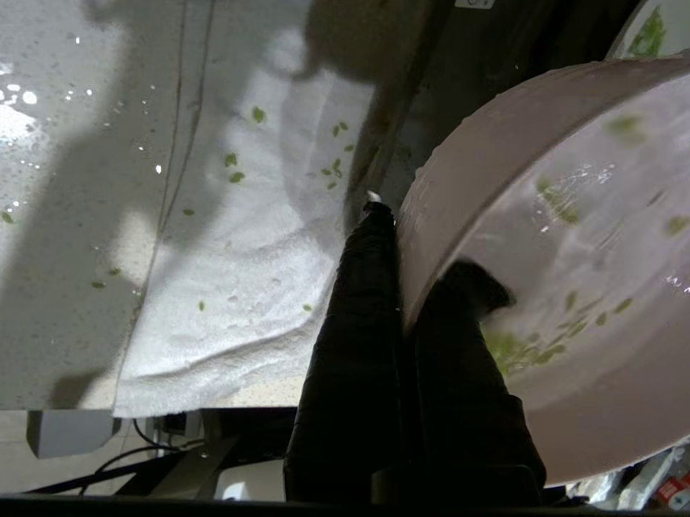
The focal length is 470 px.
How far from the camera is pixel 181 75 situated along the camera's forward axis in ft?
0.958

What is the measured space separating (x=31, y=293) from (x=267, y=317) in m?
0.173

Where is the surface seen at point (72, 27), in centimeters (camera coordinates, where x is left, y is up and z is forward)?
(14.8, 12.6, 25.6)

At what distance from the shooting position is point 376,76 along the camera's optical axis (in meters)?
0.352

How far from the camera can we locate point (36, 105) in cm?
26.4

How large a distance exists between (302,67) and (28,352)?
275mm

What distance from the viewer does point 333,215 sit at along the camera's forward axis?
0.390m

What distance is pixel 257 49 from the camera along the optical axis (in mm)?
306

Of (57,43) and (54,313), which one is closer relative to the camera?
(57,43)

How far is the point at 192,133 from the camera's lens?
311mm

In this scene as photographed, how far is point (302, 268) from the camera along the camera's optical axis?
0.401m

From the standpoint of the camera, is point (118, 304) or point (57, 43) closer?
point (57, 43)

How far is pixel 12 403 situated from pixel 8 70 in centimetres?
23.2

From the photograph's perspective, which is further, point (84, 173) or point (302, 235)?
point (302, 235)

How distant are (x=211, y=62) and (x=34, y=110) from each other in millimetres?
104

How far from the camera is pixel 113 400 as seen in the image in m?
0.379

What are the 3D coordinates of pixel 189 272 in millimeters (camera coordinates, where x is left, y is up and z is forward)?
(117, -11, 355)

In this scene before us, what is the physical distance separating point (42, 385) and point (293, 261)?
20.7cm

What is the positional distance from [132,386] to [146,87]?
23.1 centimetres

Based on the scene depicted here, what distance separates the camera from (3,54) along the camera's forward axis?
24.8 centimetres

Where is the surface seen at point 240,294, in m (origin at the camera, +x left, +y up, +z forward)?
(0.085, -0.029, 0.385)
